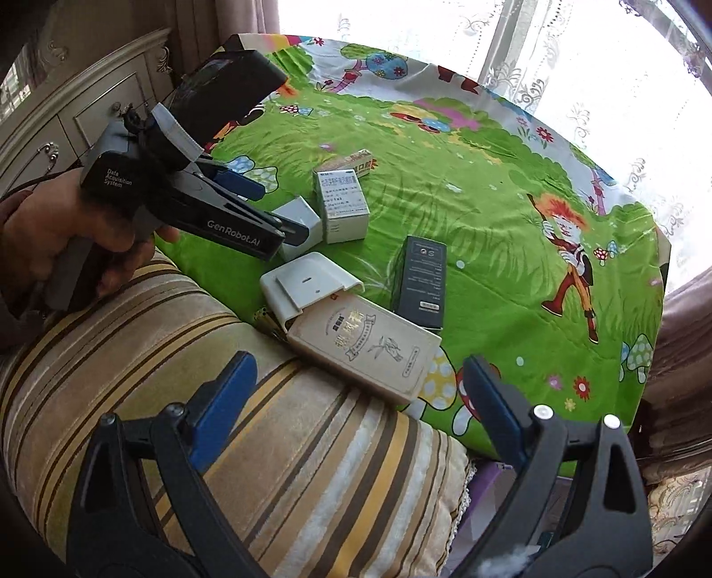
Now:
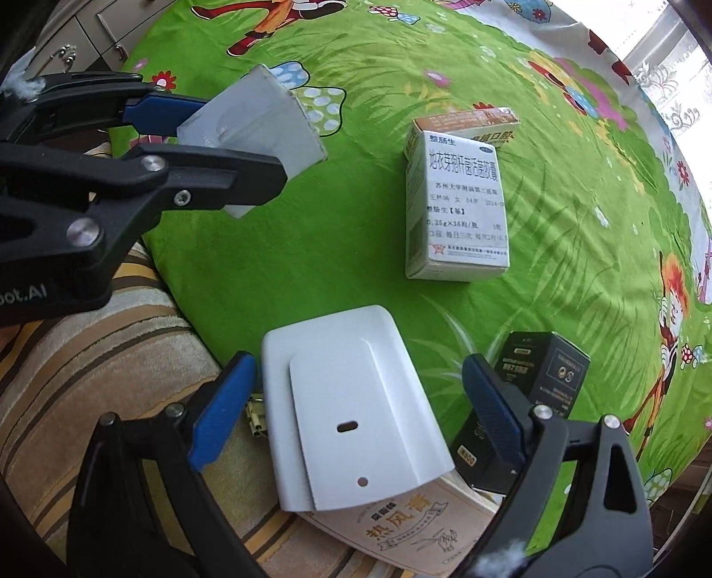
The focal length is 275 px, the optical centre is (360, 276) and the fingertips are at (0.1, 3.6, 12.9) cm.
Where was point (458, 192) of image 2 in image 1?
[337, 192]
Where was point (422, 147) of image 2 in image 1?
[318, 180]
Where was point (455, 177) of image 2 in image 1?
[334, 187]
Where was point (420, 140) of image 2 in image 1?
[317, 177]
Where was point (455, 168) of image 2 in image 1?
[334, 183]
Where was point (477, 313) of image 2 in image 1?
[373, 252]
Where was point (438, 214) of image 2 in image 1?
[329, 202]
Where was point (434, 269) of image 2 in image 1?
[335, 226]
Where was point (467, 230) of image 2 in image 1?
[344, 204]
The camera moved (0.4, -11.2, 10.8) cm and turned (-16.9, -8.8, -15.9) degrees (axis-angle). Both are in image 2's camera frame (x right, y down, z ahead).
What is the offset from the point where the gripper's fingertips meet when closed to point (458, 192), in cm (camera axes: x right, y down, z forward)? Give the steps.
In image 1: (337, 192)
Lens distortion: small
Corrected for the turn = (337, 192) rotated by (16.9, 8.8, 15.9) degrees = (419, 94)
Disparity in y = 94 - 192 = -98 px
Pixels from centre = 94 - 276 = -182 px
Depth = (focal length * move down - pixels from centre * move ahead) / disparity = (275 * (-11.2) - (-182) * 10.8) / (-98) = (-3080 - (-1965.6)) / (-98) = -1114.4 / (-98) = 11.4 cm
Right of the camera ≈ 4.4 cm
Down from the camera ≈ -3.8 cm
From the fingertips = (right, down, depth) - fingertips = (4.4, -3.8, 11.4) - (0.1, 3.6, 12.9) = (4.3, -7.4, -1.5) cm
Between the fingers? no
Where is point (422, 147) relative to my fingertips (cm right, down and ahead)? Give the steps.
In image 1: (318, 180)
Lens distortion: large, but it has little effect on this depth
Corrected for the turn = (318, 180) rotated by (16.9, 8.8, 15.9) degrees = (402, 73)
Disparity in y = 73 - 147 = -74 px
Pixels from centre = 73 - 276 = -203 px
Depth = (focal length * move down - pixels from centre * move ahead) / disparity = (275 * (-11.2) - (-203) * 10.8) / (-74) = (-3080 - (-2192.4)) / (-74) = -887.6 / (-74) = 12.0 cm
Right of the camera ≈ 3.0 cm
Down from the camera ≈ -6.2 cm
From the fingertips = (right, down, depth) - fingertips = (3.0, -6.2, 12.0) - (0.1, 3.6, 12.9) = (2.9, -9.8, -0.9) cm
Between the fingers? no
